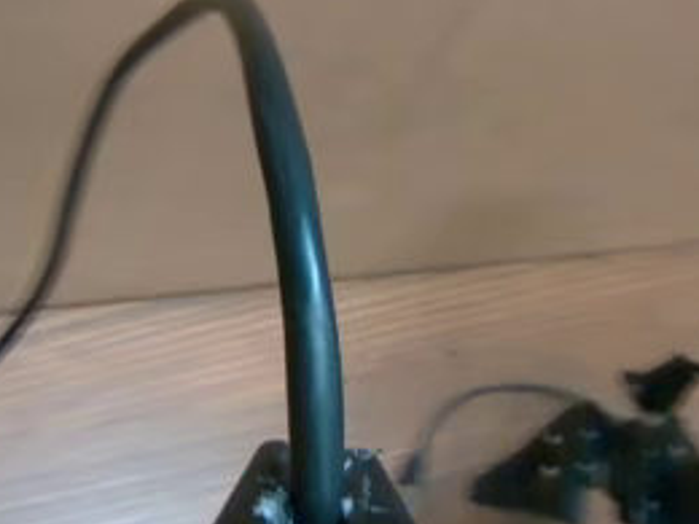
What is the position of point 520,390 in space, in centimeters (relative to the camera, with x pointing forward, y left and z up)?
(68.7, -13.1, -9.8)

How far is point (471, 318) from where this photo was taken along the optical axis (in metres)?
0.707

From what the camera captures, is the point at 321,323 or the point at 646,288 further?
the point at 646,288

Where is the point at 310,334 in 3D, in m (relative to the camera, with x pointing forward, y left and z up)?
(0.089, 0.004, -0.007)

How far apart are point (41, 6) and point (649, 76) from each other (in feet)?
1.261

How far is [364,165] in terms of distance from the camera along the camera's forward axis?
21.44 inches

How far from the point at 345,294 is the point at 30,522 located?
0.272 metres

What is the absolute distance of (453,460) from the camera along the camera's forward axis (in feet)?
2.078

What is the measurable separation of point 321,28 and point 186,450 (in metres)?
0.286

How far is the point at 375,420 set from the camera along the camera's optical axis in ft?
2.053

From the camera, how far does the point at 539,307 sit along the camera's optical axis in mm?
739

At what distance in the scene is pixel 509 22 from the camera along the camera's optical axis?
0.467 metres

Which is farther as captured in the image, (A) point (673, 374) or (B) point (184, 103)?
(A) point (673, 374)

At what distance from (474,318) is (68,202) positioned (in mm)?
353

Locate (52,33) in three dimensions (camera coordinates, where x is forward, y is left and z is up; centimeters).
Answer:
(37.0, 12.9, 9.9)

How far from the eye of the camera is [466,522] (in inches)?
24.10

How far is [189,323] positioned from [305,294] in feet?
1.736

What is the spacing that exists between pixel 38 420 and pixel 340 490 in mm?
494

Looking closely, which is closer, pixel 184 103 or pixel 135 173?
pixel 184 103

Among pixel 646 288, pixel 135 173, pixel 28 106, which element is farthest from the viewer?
pixel 646 288

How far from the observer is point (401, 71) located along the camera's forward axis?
0.473 m

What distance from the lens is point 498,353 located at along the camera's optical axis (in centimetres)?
69.7

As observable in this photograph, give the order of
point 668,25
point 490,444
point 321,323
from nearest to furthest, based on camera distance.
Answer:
point 321,323, point 668,25, point 490,444
